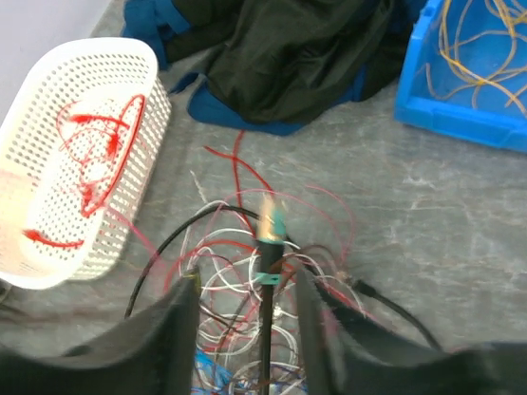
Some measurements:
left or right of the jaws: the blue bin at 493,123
right
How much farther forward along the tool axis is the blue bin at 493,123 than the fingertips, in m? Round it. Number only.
0.22
